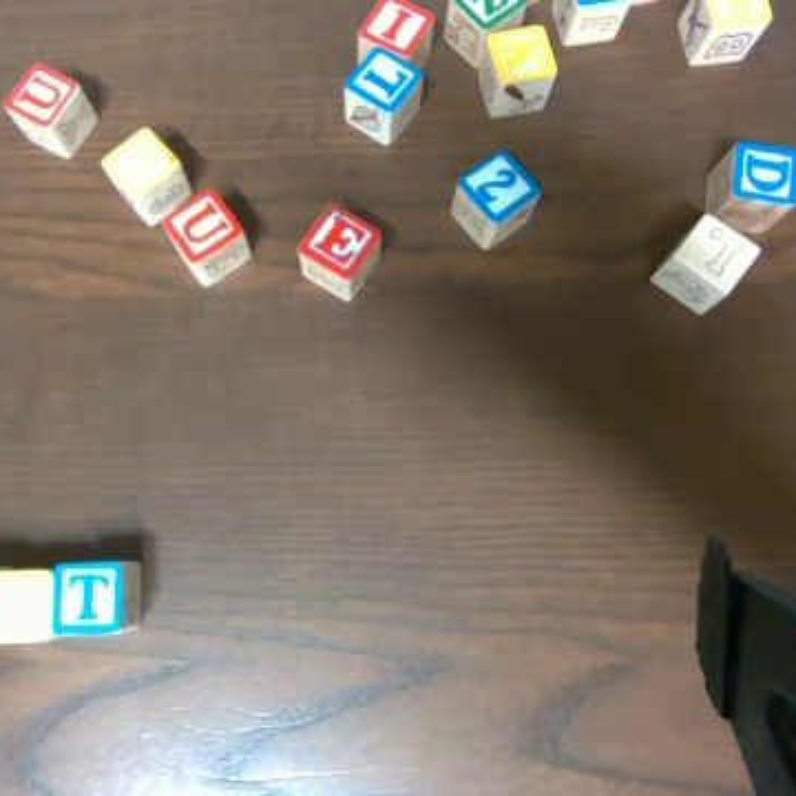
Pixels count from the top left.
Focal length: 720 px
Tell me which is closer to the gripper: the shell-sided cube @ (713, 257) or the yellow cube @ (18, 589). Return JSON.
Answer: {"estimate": "yellow cube"}
